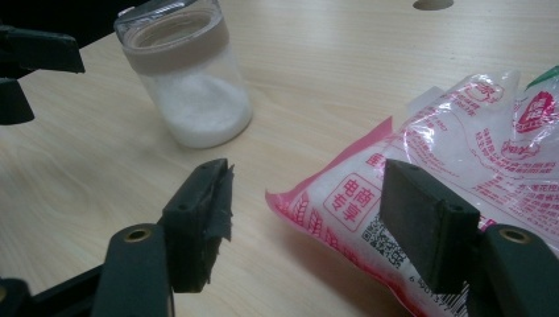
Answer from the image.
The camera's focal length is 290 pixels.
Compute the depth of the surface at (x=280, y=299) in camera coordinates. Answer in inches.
about 6.0 in
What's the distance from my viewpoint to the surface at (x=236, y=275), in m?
about 0.166 m
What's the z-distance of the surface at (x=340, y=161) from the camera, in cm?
about 15.8 cm
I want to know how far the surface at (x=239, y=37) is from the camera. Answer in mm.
about 421 mm
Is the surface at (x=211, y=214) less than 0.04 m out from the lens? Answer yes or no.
no
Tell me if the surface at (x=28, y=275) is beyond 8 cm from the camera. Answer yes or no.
yes
